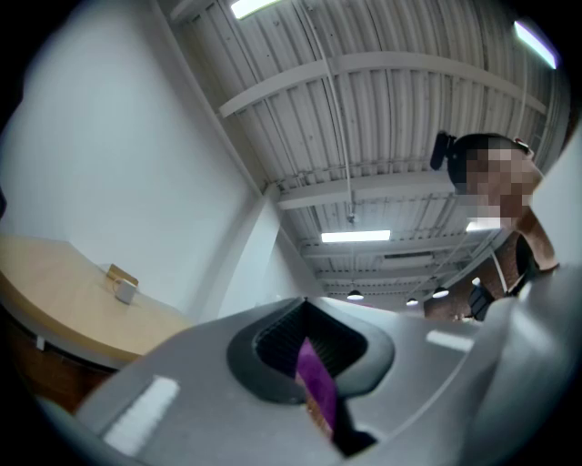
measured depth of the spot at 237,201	1.70m
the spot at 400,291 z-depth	3.88m
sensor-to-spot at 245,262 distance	1.45m
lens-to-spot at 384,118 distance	1.20m
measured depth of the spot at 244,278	1.39m
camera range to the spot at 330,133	1.50m
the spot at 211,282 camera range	1.24m
